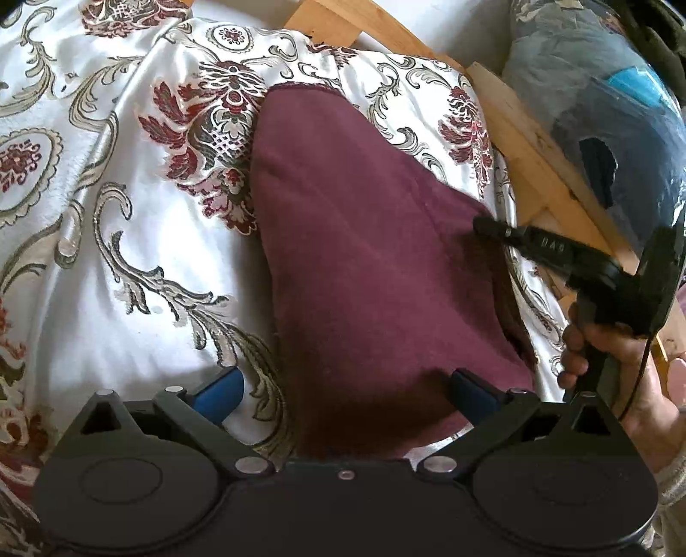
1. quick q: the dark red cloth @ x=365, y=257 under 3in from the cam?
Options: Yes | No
No
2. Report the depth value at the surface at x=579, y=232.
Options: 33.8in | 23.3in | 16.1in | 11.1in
16.1in
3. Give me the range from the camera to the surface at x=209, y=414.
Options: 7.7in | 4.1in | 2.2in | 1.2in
4.1in
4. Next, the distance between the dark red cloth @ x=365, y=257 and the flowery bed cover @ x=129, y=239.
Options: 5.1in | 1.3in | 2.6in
5.1in
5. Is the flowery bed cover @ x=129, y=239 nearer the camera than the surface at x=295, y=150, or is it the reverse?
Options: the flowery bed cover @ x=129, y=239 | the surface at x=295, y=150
the flowery bed cover @ x=129, y=239
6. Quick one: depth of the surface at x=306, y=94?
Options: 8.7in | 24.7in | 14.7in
8.7in
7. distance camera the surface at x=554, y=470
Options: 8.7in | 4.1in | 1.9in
1.9in
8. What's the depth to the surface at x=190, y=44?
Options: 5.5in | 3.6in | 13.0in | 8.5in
8.5in
